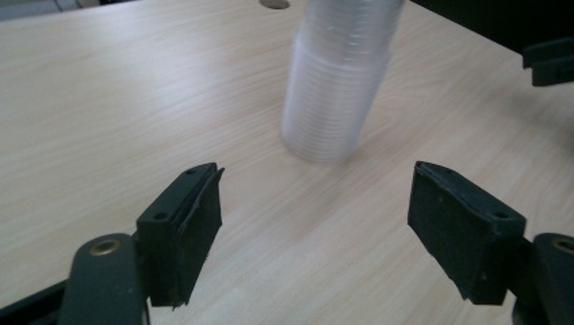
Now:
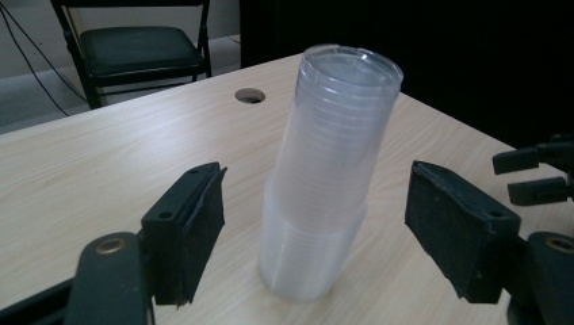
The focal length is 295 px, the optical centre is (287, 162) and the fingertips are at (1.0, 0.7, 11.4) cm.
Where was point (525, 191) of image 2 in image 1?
[549, 68]
